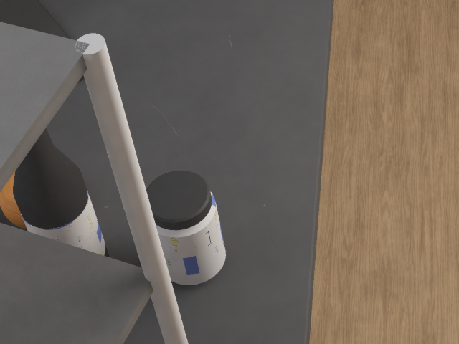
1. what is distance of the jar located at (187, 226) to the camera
999mm.
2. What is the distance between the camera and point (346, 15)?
2403mm.
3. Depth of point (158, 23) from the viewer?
1301mm.
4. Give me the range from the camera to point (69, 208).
972mm.
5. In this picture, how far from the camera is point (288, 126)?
1179mm.
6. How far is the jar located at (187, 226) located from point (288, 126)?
224mm.
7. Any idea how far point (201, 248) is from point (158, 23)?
366mm.
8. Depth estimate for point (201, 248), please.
1025mm.
